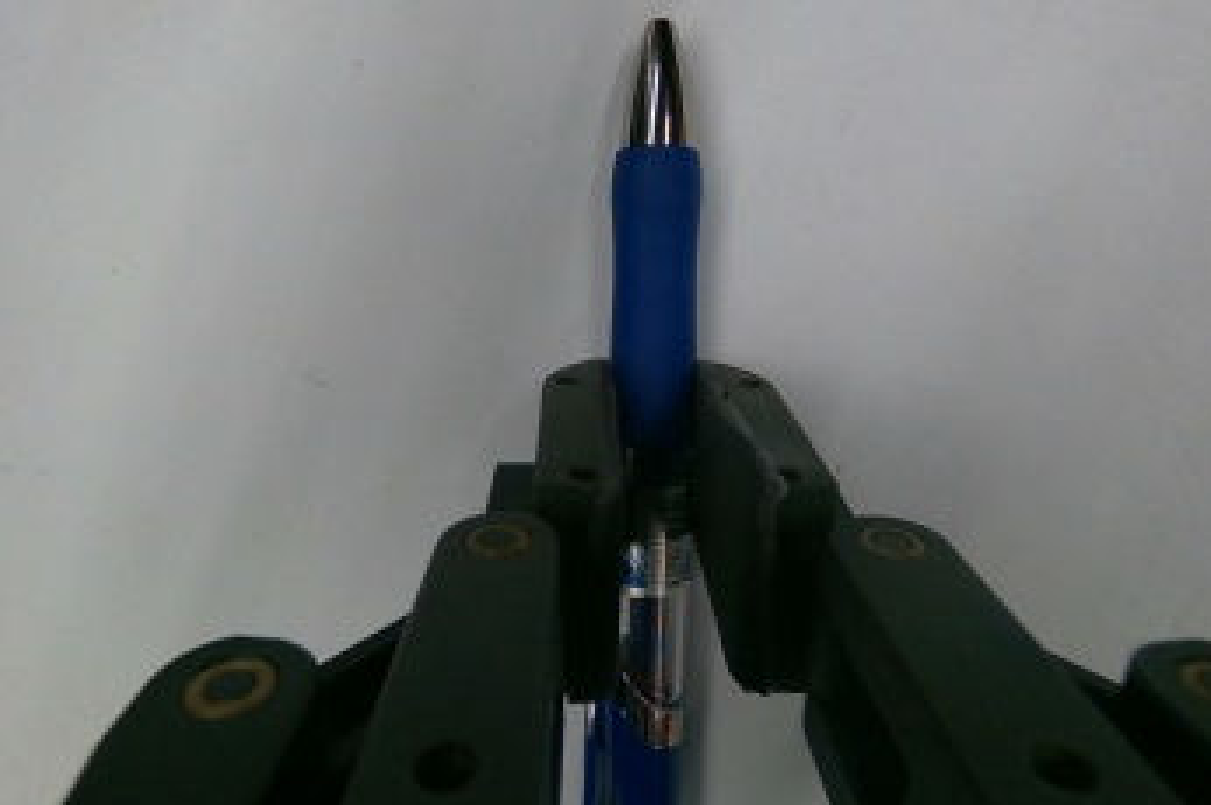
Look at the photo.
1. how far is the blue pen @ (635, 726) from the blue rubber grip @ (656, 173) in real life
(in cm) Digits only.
6.8
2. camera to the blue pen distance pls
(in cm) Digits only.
9.7
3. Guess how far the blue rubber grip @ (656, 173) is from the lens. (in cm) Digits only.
8.7
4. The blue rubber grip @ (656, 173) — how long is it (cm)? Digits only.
3.5
